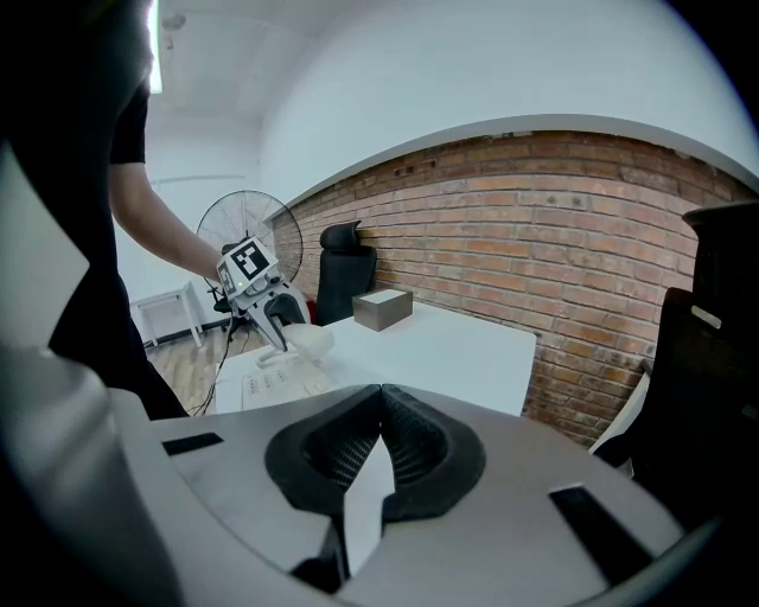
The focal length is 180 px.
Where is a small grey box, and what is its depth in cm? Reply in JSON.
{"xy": [377, 311], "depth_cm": 57.7}
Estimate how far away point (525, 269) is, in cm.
52.6
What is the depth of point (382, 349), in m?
0.502
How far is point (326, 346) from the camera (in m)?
0.272
